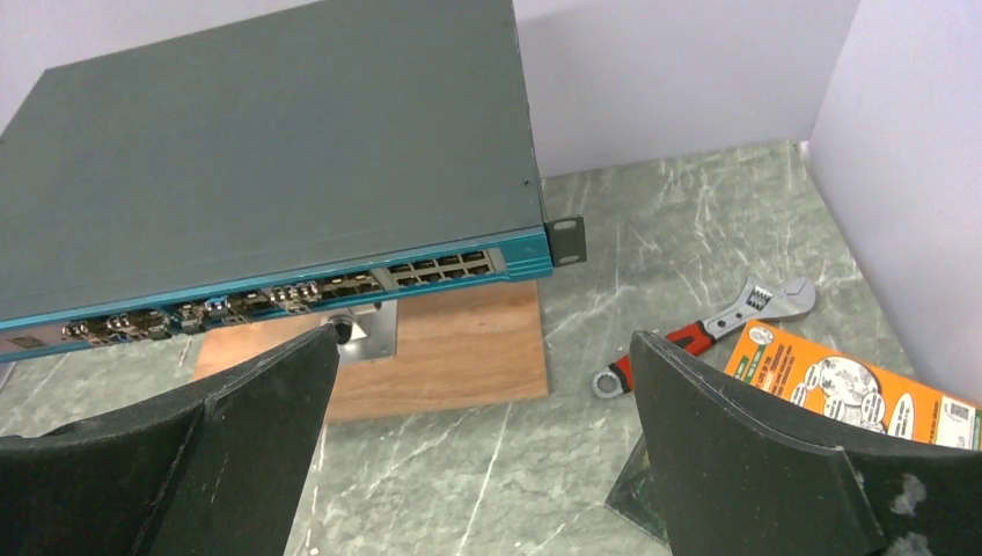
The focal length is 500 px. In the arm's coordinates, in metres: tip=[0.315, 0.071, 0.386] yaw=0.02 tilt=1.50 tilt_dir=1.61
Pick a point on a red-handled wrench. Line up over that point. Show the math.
Red-handled wrench: pixel (708, 336)
Where the gripper would land: (591, 537)
Gap right in the picture ≈ 0.139 m
Gap up in the picture ≈ 0.180 m
Picture right, in the arm's axes = (cos(yaw), sin(yaw)) = (cos(0.02), sin(0.02)) = (1.000, 0.020)
Picture up, in the arm's axes = (-sin(yaw), cos(yaw)) = (-0.020, 1.000)
Move = gap right · picture right + gap up · picture up = 0.139 · (1.000, 0.020) + 0.180 · (-0.020, 1.000) = (0.135, 0.183) m
Goal = tip + move = (0.315, 0.071) + (0.135, 0.183) = (0.450, 0.254) m
Length of the move = √(0.135² + 0.183²) = 0.227 m
Lined up already (within 0.02 m)? 0.227 ≥ 0.02, so no
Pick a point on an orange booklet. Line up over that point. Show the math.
Orange booklet: pixel (858, 395)
Where the gripper would land: (591, 537)
Gap right in the picture ≈ 0.248 m
Gap up in the picture ≈ 0.101 m
Picture right, in the arm's axes = (cos(yaw), sin(yaw)) = (cos(0.02), sin(0.02)) = (1.000, 0.020)
Picture up, in the arm's axes = (-sin(yaw), cos(yaw)) = (-0.020, 1.000)
Move = gap right · picture right + gap up · picture up = 0.248 · (1.000, 0.020) + 0.101 · (-0.020, 1.000) = (0.246, 0.106) m
Goal = tip + move = (0.315, 0.071) + (0.246, 0.106) = (0.561, 0.177) m
Length of the move = √(0.246² + 0.106²) = 0.268 m
Lined up already (within 0.02 m)? 0.268 ≥ 0.02, so no
